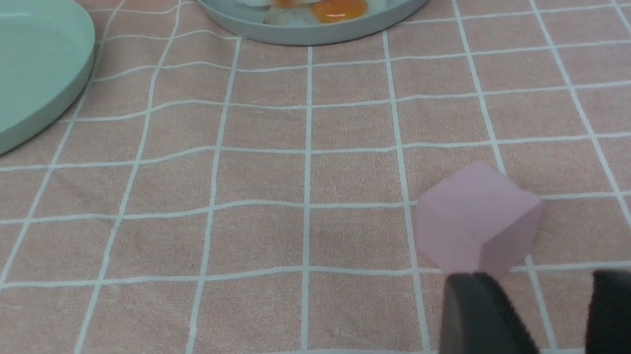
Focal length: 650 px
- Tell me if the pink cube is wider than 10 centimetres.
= no
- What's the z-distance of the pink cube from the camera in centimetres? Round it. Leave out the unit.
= 25
